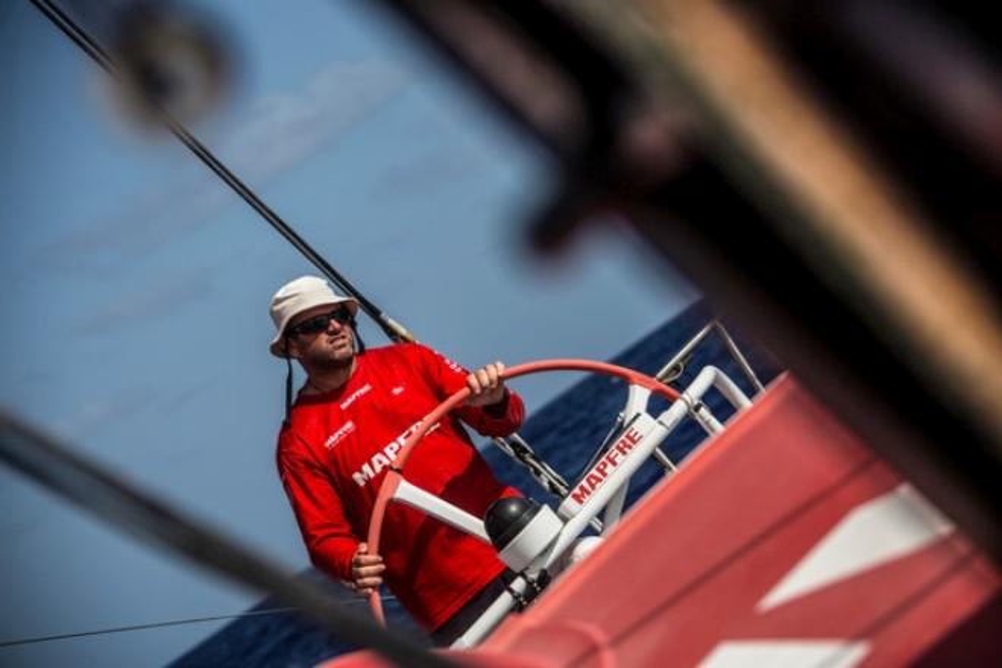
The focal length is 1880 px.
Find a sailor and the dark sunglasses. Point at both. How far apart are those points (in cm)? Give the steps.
Sailor: at (371, 441), depth ~ 485.2 cm
Dark sunglasses: at (321, 322), depth ~ 492.9 cm
Offset in the image plane ~ 33.4 cm
Depth offset = 492.9 - 485.2 = 7.7 cm
Distance = sqrt(offset in the image plane**2 + depth offset**2) = sqrt(33.4**2 + 7.7**2) = 34.3 cm
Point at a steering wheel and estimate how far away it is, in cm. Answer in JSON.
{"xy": [459, 397], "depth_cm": 466.2}
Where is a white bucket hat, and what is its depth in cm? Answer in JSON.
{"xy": [299, 304], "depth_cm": 490.7}
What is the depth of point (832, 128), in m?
2.172
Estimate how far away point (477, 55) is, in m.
2.163
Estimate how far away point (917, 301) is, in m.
2.204
